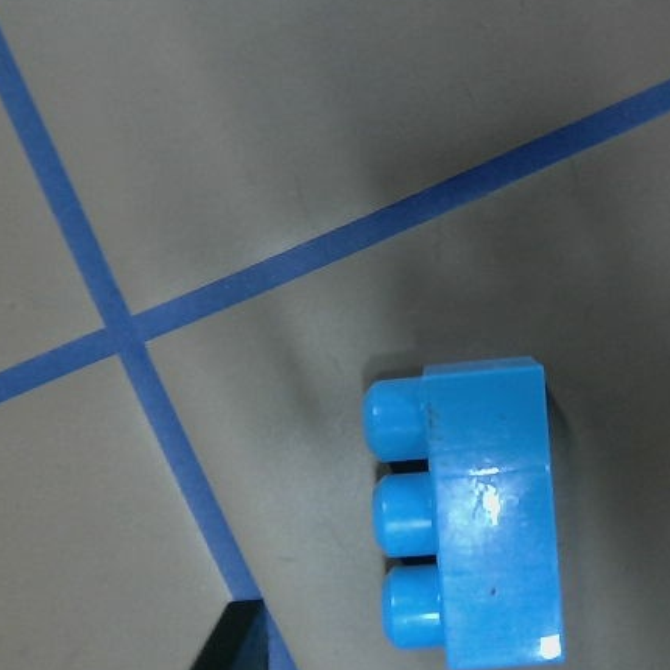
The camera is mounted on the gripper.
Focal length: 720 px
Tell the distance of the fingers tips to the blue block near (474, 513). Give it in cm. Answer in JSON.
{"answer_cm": 6.2}
